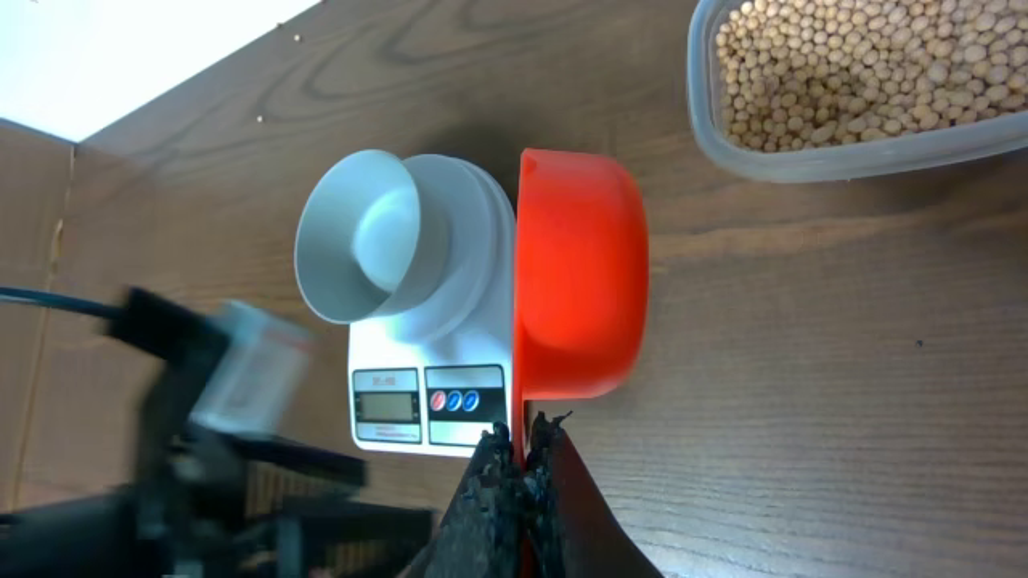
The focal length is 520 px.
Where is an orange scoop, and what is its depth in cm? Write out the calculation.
Position in the image: (583, 248)
Endpoints: (516, 274), (648, 278)
Size in pixels = √((648 − 516)² + (278 − 274)²) = 132 px
Actual size ≈ 2.6 cm
Distance from the camera = focal length × actual size / size in pixels = 520 × 2.6 / 132 = 10.2 cm
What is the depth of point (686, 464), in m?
0.297
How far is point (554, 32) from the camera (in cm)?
39.5
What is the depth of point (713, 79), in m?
0.262
